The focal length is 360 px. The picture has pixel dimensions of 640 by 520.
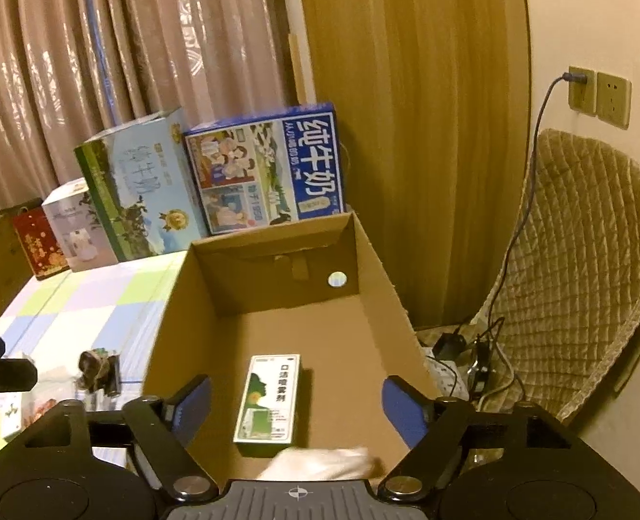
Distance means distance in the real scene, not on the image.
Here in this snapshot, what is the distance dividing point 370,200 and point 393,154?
0.12m

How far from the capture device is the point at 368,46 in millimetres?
629

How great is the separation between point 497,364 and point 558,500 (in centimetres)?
82.8

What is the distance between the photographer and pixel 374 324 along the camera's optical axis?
1.424ft

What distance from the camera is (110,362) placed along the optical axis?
0.44m

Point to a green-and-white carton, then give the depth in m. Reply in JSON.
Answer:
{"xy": [267, 400], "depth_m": 0.345}

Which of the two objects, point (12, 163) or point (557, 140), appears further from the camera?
point (12, 163)

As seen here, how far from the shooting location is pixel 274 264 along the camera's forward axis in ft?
1.55

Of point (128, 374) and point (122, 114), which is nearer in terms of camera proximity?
point (128, 374)

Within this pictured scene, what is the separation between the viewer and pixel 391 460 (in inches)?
11.95

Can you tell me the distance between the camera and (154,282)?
0.62 metres

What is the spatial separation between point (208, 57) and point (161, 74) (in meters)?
0.22

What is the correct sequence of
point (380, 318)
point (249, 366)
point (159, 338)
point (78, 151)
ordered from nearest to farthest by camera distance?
point (159, 338), point (380, 318), point (249, 366), point (78, 151)

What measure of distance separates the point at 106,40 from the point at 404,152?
1352 mm

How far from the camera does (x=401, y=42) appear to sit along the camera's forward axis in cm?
62.7

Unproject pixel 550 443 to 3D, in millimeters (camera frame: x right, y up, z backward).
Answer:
(57, -42, -66)

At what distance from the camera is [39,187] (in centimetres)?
141.2

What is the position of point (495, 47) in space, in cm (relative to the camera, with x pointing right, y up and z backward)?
(39.1, 47.8, -63.2)

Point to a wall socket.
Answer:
(580, 87)
